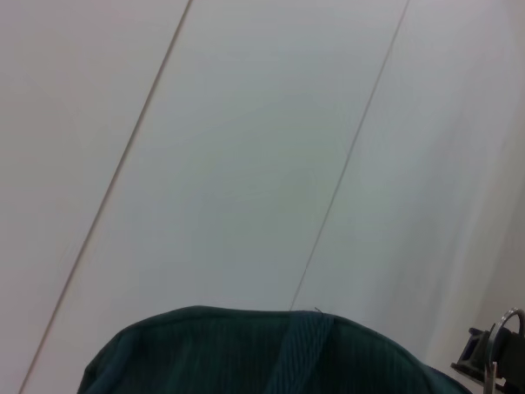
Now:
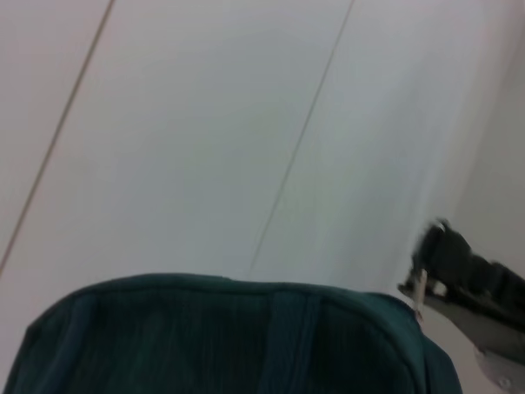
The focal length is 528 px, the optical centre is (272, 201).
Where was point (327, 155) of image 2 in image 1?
[366, 202]
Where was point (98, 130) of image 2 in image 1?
[152, 180]
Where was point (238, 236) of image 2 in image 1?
[278, 281]
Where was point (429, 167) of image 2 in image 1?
[470, 215]
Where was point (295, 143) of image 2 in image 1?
[335, 191]
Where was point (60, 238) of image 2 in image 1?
[113, 281]
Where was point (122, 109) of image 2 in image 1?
[175, 160]
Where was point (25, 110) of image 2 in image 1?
[88, 163]
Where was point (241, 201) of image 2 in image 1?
[282, 247]
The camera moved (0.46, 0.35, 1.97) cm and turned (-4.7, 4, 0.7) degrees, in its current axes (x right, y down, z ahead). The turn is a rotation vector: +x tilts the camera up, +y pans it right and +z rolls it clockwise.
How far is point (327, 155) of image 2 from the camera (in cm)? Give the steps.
Same point in image 1: (366, 202)
Lens distortion: small
Corrected for the turn = (366, 202) rotated by (4.7, -4, -0.7) degrees = (328, 158)
Shift in y = 158 - 155 = 3 px, too small to triangulate
Estimated depth ~ 84.4 cm
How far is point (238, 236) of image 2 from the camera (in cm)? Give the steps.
Same point in image 1: (278, 281)
Lens distortion: small
Corrected for the turn = (278, 281) rotated by (4.7, -4, -0.7) degrees = (242, 237)
Shift in x = 242 - 238 = 4 px, too small to triangulate
Estimated depth ~ 70.6 cm
